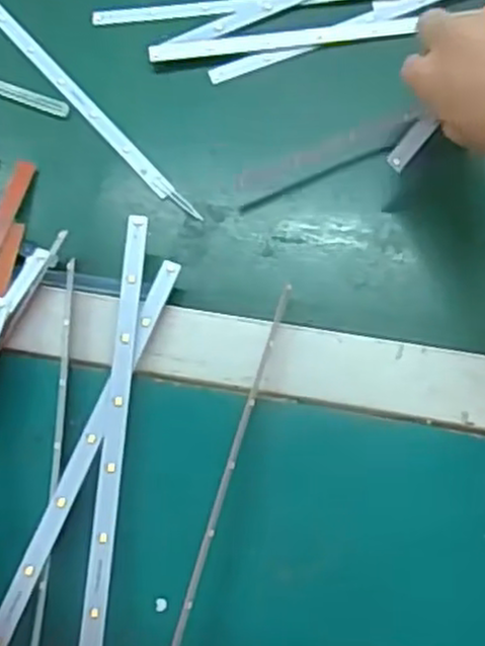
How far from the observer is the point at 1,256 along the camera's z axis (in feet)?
1.37

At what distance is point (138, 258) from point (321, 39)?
0.612 ft

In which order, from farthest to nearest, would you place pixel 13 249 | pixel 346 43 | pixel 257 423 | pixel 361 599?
1. pixel 346 43
2. pixel 13 249
3. pixel 257 423
4. pixel 361 599

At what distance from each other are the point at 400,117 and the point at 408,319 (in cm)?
11.9

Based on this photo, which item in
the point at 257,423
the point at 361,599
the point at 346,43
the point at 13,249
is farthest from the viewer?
the point at 346,43

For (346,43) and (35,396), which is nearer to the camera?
(35,396)

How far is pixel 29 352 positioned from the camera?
39.3 centimetres

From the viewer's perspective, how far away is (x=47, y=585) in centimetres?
33.8

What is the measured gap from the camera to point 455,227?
41.7cm

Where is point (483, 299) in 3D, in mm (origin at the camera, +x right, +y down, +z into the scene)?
(130, -13, 406)

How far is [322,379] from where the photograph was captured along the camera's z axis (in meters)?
0.38

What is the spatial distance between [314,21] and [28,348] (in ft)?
0.87

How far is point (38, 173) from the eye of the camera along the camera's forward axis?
1.478 feet

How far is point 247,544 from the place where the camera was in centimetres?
34.7

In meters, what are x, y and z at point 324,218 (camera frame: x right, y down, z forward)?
(0.046, -0.058, 0.427)

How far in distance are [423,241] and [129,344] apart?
17.0 cm

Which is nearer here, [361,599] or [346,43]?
[361,599]

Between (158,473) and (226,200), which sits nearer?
(158,473)

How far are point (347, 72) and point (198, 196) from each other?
0.389 feet

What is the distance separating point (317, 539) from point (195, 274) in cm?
15.5

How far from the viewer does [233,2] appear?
1.602 ft

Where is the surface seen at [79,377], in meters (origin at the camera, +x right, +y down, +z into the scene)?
(-0.082, 0.028, 0.384)

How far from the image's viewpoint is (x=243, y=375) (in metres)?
0.39
